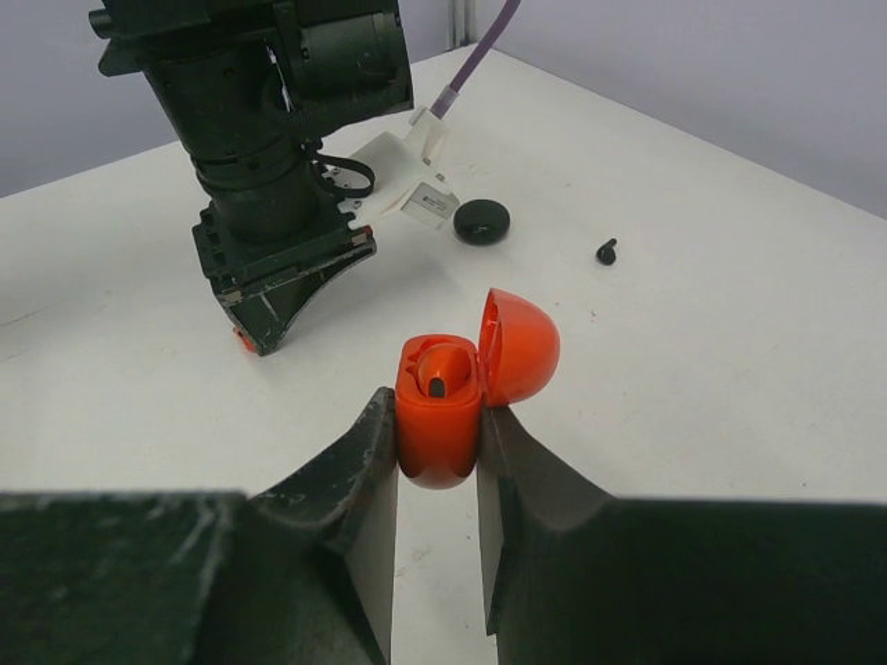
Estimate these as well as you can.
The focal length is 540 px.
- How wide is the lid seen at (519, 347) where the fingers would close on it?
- 1.9 centimeters.
